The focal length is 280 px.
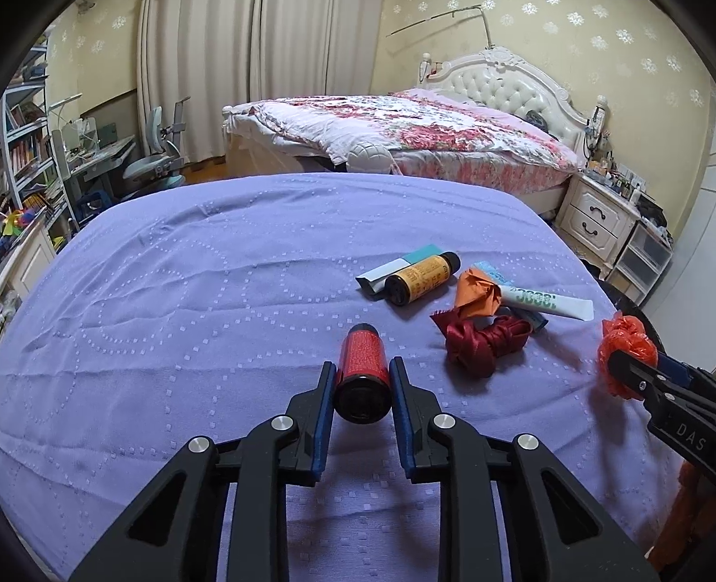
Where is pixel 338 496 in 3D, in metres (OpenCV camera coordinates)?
(-0.009, 0.096, 0.105)

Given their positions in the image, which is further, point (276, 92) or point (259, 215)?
point (276, 92)

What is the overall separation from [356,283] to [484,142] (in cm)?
88.1

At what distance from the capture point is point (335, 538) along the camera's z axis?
88 millimetres

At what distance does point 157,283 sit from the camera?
0.650 ft

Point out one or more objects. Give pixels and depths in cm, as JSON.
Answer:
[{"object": "dark red ribbon", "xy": [485, 341], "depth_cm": 14.8}, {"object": "orange paper", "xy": [478, 296], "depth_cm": 17.0}, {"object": "purple cloth", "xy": [200, 314], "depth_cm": 17.9}, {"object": "yellow bottle", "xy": [420, 280], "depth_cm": 19.0}, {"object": "red bottle", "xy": [361, 350], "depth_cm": 11.7}, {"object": "white tube", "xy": [546, 303], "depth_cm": 17.0}]

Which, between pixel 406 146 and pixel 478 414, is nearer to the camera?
pixel 478 414

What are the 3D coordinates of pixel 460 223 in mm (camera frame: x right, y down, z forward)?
(117, -78, 298)

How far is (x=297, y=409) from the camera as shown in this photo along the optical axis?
8.4cm

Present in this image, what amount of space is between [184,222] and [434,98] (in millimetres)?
2346

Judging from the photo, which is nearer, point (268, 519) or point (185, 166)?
point (268, 519)

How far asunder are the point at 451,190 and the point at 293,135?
1.798 ft

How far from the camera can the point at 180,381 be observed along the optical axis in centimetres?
13.8

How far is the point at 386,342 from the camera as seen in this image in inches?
6.83

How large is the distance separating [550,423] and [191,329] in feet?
0.81

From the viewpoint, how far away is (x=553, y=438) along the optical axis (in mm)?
122

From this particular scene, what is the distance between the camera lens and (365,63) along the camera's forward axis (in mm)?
2353

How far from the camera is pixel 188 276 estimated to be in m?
0.21
